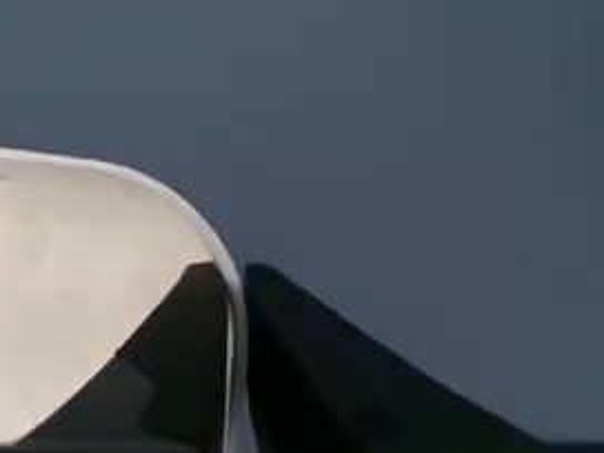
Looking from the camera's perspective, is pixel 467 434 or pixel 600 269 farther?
pixel 600 269

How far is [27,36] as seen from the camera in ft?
0.631

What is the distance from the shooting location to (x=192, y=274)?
0.101m

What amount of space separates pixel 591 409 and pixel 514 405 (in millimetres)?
20

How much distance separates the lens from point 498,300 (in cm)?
20.7

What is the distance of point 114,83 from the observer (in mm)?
195

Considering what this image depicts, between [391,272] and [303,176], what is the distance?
35mm

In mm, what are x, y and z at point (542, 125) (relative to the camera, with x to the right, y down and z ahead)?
(65, -29, 214)

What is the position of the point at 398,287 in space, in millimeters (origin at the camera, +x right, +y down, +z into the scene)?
(25, 16, 203)

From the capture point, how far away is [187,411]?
64 mm

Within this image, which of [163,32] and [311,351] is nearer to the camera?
[311,351]

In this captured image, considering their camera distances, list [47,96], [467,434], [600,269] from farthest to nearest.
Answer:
[600,269]
[47,96]
[467,434]

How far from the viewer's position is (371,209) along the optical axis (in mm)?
204

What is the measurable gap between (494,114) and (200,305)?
14.5 centimetres

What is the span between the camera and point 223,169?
0.649ft

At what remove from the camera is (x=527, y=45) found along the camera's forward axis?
0.216 m

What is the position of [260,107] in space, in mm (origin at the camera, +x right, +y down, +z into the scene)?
(-12, -33, 202)

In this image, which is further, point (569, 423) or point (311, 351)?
point (569, 423)

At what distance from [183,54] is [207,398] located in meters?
0.148

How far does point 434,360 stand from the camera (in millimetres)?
202

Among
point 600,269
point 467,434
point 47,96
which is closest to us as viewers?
point 467,434

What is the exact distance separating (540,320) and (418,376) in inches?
5.65

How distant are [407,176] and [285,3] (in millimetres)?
60
